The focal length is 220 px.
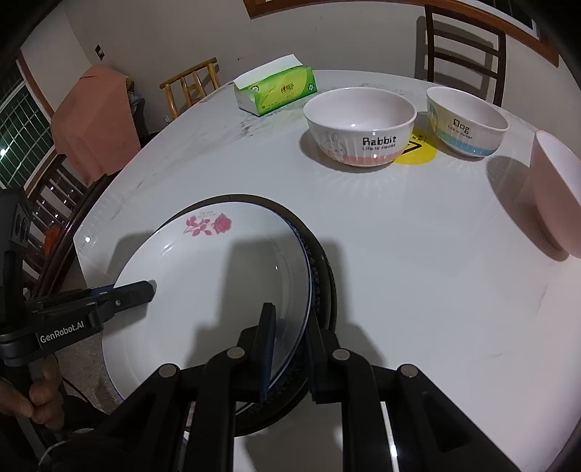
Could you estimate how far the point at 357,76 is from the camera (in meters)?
0.376

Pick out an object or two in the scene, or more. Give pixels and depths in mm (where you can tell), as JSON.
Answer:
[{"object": "green tissue pack", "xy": [275, 91], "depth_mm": 310}, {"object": "pink bowl", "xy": [555, 196]}, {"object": "Dog bowl", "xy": [466, 122]}, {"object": "yellow sticker", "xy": [418, 149], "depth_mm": 213}, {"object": "Rabbit bowl", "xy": [360, 123], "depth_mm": 231}]

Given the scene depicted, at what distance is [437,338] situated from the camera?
0.396ft

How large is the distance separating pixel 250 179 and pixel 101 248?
0.288 meters

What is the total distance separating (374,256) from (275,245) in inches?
3.05

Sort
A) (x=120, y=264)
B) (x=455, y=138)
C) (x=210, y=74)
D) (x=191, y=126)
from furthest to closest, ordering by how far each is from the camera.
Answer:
(x=210, y=74) > (x=191, y=126) > (x=120, y=264) > (x=455, y=138)

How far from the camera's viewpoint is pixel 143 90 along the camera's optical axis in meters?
1.377

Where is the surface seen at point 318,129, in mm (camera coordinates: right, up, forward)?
(28, 110, 178)

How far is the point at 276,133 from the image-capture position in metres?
0.294

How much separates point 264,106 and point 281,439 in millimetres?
436

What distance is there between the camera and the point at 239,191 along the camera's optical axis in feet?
0.799

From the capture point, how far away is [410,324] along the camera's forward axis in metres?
0.132

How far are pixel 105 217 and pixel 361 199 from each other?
462 millimetres

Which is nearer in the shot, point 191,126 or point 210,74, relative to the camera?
point 191,126

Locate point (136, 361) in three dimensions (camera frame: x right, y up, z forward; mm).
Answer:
(-117, -85, 129)

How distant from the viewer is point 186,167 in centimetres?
31.4

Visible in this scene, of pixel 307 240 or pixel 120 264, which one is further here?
pixel 120 264

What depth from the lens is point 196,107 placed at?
0.518 meters
